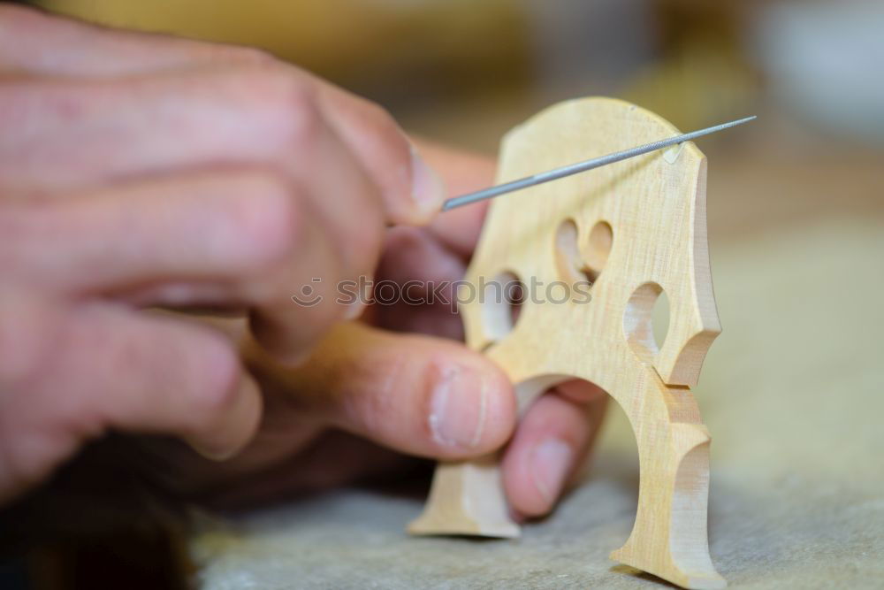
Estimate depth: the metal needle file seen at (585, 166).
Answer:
Estimated at 25.8 centimetres.
